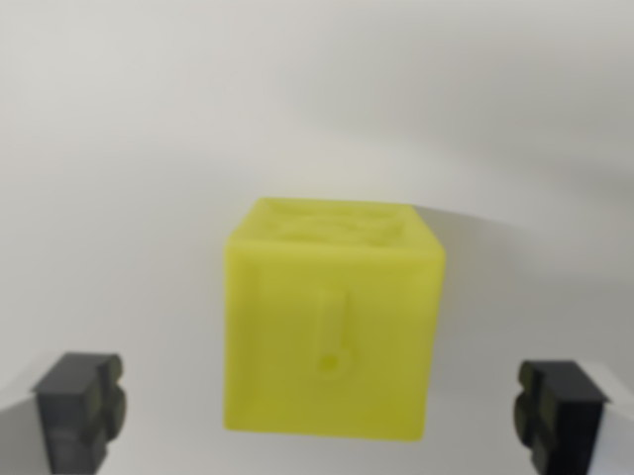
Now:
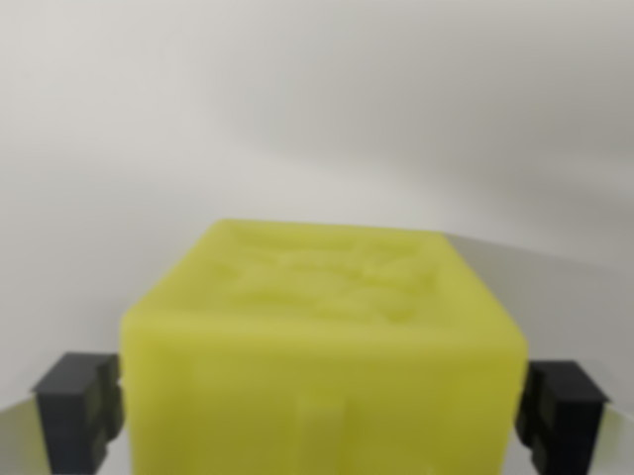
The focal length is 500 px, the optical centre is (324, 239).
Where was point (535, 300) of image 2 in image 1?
[476, 249]
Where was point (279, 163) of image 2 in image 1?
[301, 158]
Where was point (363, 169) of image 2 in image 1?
[357, 161]
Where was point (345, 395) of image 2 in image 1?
[347, 286]
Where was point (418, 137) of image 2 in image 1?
[394, 138]
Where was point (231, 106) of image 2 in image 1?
[269, 120]
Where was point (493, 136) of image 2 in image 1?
[443, 137]
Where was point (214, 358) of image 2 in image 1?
[273, 265]
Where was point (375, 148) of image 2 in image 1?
[366, 147]
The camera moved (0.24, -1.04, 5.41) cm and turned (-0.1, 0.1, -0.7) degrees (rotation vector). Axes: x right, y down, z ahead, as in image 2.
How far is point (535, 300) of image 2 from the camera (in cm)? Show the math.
Same point in image 1: (476, 249)
Lens distortion: small
With the camera's turn undone = (476, 249) rotated by (0.1, -0.1, 0.7) degrees = (475, 250)
Disparity in x = 475 - 535 = -60 px
Pixels from centre = 475 - 324 = 151 px
Depth = (focal length * move right - pixels from centre * move ahead) / disparity = (500 * 0.24 - 151 * 5.41) / (-60) = (120 - 816.91) / (-60) = -696.91 / (-60) = 11.6 cm
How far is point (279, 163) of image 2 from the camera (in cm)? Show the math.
Same point in image 1: (301, 158)
Lens distortion: small
With the camera's turn undone = (301, 158) rotated by (0.1, -0.1, 0.7) degrees = (301, 157)
Disparity in x = 301 - 279 = 22 px
Pixels from centre = 301 - 324 = -23 px
Depth = (focal length * move right - pixels from centre * move ahead) / disparity = (500 * 0.24 - (-23) * 5.41) / 22 = (120 - (-124.43)) / 22 = 244.43 / 22 = 11.1 cm
